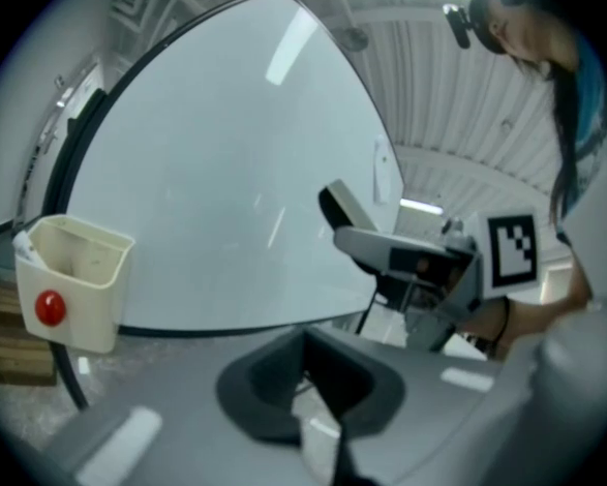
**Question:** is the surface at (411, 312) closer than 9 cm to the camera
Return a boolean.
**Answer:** False

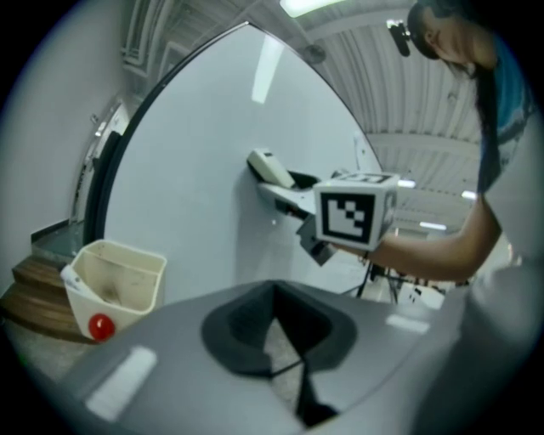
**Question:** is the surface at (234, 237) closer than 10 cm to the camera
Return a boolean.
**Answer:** False

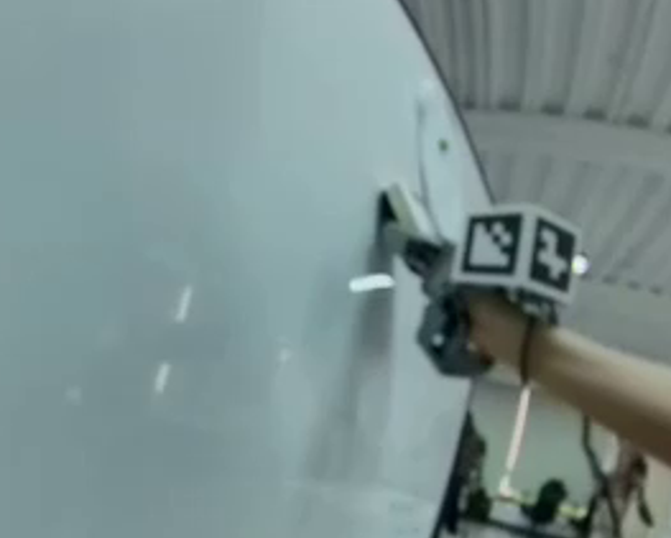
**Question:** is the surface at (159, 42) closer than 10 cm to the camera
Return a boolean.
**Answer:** False

